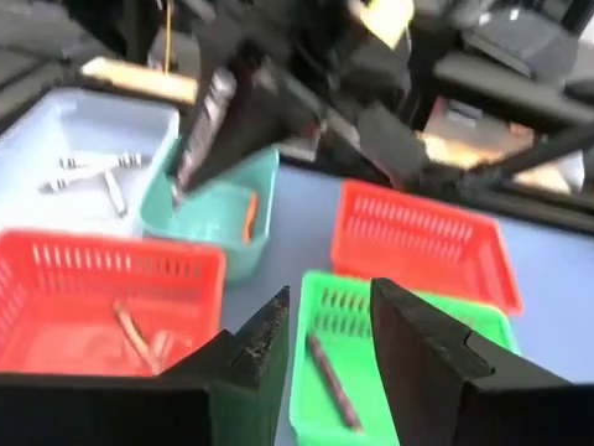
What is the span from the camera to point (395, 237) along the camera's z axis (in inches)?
16.06

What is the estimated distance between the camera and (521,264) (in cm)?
43.1

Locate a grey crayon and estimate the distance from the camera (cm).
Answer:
(202, 122), 20.9 cm

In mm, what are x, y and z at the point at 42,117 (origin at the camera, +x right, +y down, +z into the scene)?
(-240, -100, 369)

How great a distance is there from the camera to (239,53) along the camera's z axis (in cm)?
19.6

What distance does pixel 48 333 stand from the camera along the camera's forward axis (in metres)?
0.270

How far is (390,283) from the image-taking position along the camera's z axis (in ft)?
0.335

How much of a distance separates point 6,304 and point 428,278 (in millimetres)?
346

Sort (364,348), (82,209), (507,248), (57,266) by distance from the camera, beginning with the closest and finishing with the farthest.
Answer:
1. (57,266)
2. (364,348)
3. (82,209)
4. (507,248)

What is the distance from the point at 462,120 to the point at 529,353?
513 millimetres

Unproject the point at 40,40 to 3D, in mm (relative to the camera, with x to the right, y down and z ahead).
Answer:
(-1584, -1126, 2407)

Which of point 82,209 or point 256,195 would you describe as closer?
point 82,209

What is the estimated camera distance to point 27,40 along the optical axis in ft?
7.792

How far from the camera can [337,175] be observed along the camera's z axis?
48.4cm

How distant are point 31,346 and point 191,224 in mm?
162

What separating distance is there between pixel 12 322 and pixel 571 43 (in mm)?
1169

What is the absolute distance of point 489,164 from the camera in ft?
1.526
